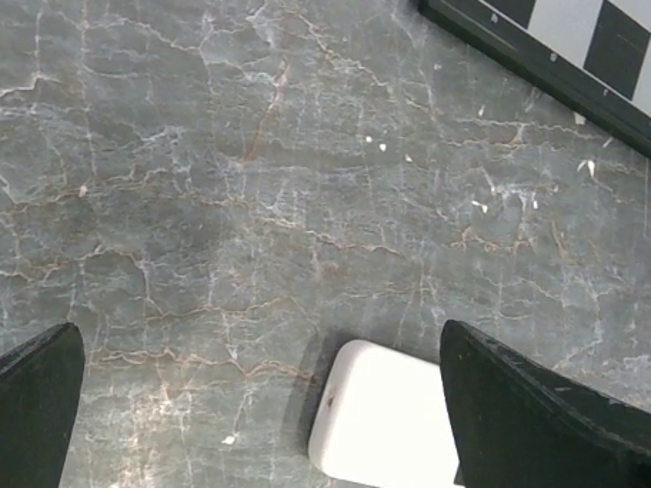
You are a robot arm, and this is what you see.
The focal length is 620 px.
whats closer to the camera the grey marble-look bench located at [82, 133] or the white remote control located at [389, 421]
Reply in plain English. Closer: the grey marble-look bench
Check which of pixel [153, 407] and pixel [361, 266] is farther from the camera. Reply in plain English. Probably pixel [361, 266].
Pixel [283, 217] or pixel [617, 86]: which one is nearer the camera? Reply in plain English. Pixel [283, 217] is nearer the lens.
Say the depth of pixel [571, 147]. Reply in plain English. I'd say 31.4 centimeters.
